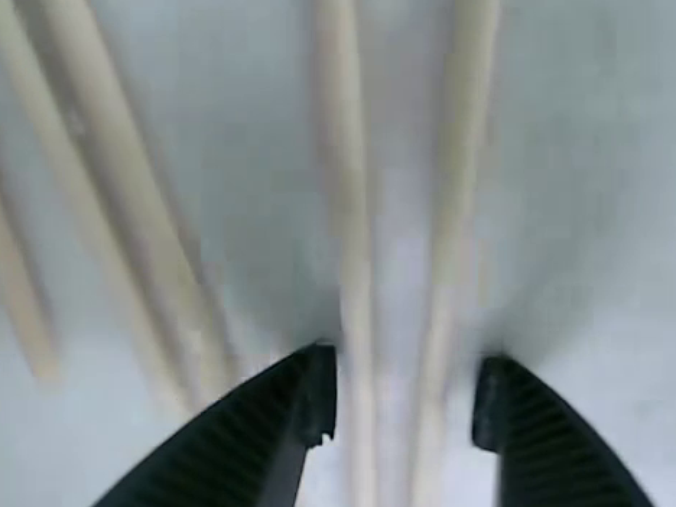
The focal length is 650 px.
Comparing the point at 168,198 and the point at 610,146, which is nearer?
the point at 610,146

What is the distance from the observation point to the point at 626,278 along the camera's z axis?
0.12 metres

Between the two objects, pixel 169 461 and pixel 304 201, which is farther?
pixel 304 201

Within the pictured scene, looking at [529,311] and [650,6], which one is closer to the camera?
[650,6]

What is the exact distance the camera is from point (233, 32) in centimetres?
11.1

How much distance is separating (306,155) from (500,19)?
4.0 cm

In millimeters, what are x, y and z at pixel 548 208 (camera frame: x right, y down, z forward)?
(36, -8, 113)

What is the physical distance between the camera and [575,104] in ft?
0.34

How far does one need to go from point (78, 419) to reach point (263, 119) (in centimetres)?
9.1

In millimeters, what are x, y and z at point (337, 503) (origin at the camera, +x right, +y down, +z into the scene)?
(0, 61, 158)

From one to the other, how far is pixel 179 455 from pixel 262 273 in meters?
0.04

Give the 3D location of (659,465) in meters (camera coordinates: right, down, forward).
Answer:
(0.066, 0.044, 0.133)

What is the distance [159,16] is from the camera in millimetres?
111

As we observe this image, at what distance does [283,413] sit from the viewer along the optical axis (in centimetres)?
11.1

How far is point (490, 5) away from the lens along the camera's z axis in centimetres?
10.0

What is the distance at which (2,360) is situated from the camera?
0.15 m

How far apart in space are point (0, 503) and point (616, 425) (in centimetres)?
15.9

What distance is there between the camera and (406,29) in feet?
0.34

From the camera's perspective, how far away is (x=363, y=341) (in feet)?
0.44

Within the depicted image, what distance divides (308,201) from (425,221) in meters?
0.02

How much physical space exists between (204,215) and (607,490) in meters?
0.09
